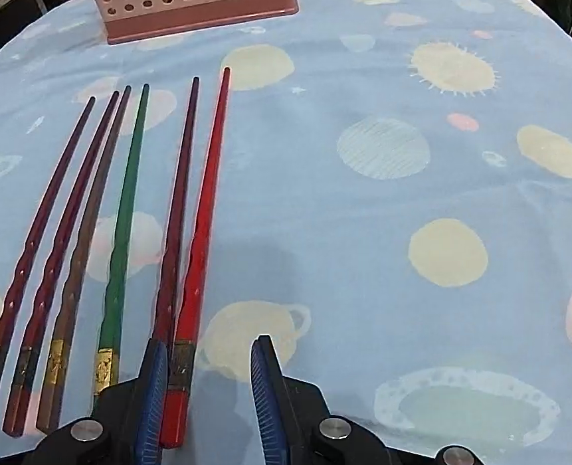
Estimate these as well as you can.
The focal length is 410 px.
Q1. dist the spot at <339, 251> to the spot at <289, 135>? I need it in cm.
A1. 8.1 centimeters.

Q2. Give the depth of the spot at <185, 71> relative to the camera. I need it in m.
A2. 0.280 meters.

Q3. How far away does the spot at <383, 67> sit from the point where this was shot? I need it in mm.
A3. 259 millimeters.

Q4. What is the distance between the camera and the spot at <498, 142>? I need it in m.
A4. 0.206 meters.

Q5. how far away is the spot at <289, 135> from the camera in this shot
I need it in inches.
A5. 8.7 inches.

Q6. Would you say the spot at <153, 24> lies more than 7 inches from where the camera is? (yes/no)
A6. Yes.

